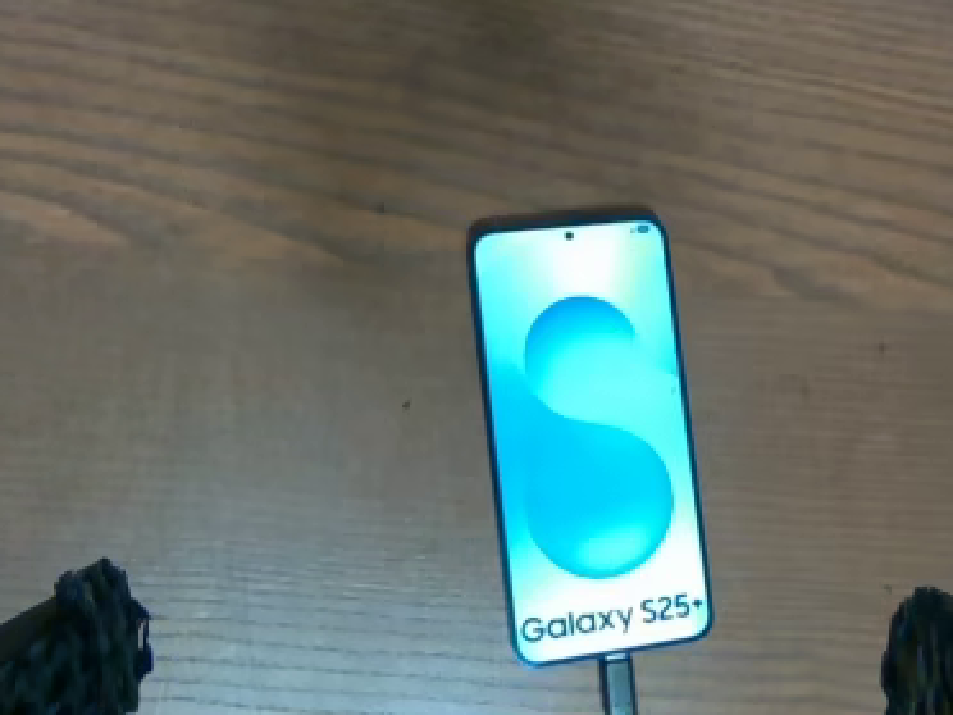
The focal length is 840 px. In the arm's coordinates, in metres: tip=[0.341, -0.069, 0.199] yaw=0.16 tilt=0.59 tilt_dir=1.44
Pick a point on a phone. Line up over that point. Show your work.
Phone: at (605, 577)
Spot straight below the gripper: (400, 501)
Error right in the picture ≈ 0.074 m
Error up in the picture ≈ -0.027 m
Picture right, in the arm's axes = (cos(yaw), sin(yaw)) = (cos(0.16), sin(0.16)) = (0.987, 0.159)
Picture up, in the arm's axes = (-sin(yaw), cos(yaw)) = (-0.159, 0.987)
Move = error right * picture right + error up * picture up = 0.074 * (0.987, 0.159) + (-0.027) * (-0.159, 0.987) = (0.077, -0.015) m
Goal = tip + move = (0.341, -0.069) + (0.077, -0.015) = (0.418, -0.084) m
Distance to move = sqrt(0.077^2 + (-0.015)^2) = 0.078 m
Lined up already (within 0.02 m)? 0.078 >= 0.02, so no
